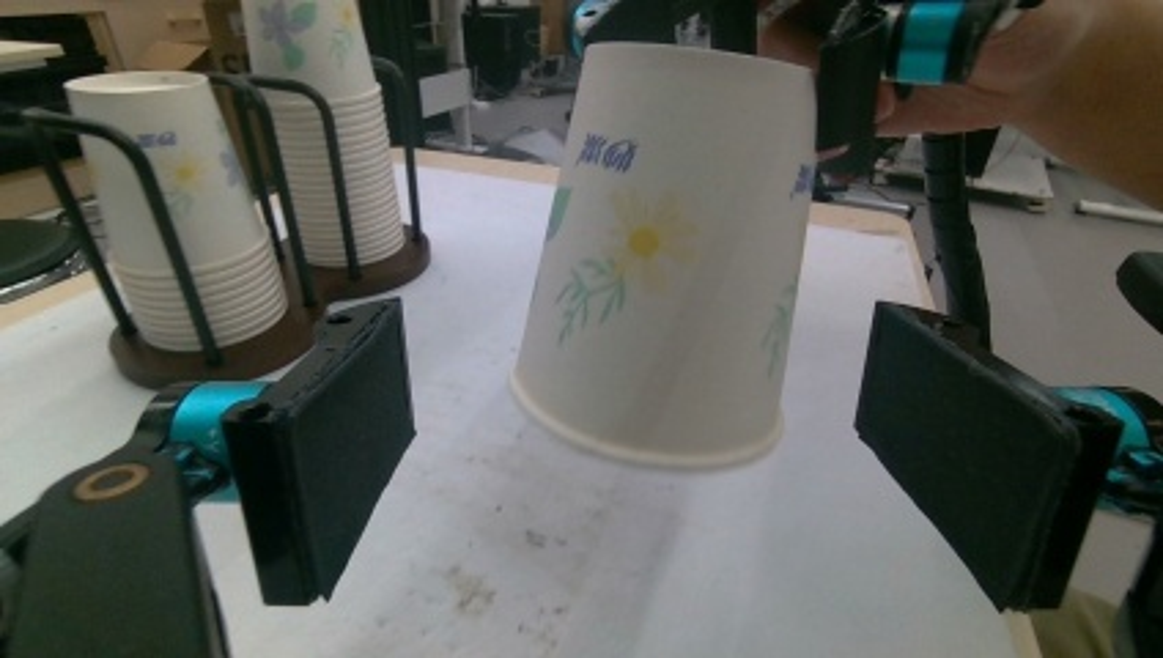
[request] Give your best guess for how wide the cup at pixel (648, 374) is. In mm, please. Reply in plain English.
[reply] Roughly 53 mm.
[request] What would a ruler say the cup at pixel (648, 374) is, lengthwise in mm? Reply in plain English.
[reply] Estimated 79 mm.
